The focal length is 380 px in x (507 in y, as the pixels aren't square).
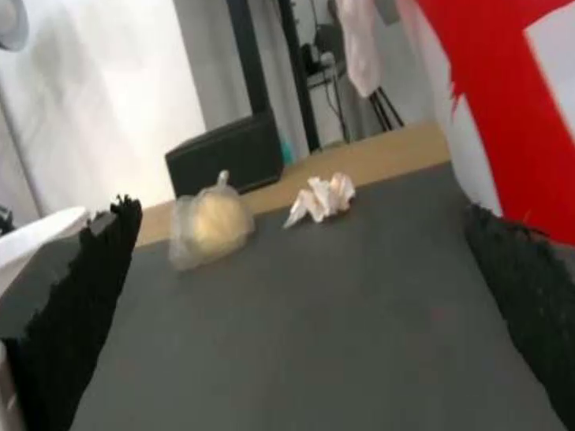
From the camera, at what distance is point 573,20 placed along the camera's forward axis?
141mm

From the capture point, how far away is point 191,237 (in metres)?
0.46

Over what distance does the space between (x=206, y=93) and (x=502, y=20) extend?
2.545ft

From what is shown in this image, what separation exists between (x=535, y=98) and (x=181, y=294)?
382mm

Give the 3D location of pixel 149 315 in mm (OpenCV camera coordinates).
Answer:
(-158, 86, 432)

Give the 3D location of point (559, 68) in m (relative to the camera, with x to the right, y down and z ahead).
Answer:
(0.102, -0.042, 0.149)

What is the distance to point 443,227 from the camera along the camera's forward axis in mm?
396

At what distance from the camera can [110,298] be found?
10.3cm

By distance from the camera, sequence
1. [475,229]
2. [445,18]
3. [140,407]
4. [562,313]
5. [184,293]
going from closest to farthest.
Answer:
[562,313], [475,229], [445,18], [140,407], [184,293]

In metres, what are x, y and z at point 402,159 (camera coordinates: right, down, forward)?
(0.178, -0.065, 0.607)

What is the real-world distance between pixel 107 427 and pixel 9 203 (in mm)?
924

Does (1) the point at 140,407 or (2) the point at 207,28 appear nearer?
(1) the point at 140,407

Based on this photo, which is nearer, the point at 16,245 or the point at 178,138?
the point at 16,245

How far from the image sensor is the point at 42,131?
951mm

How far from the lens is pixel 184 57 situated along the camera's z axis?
81.7 centimetres

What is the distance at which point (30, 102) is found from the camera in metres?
0.94

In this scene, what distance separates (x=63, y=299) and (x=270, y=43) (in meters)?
1.35

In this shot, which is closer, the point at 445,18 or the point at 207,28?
the point at 445,18

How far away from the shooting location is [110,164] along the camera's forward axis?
927 mm

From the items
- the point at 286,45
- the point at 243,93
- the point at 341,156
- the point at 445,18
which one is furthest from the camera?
the point at 286,45

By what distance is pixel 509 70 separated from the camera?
6.62 inches

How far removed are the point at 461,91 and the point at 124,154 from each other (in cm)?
86.1
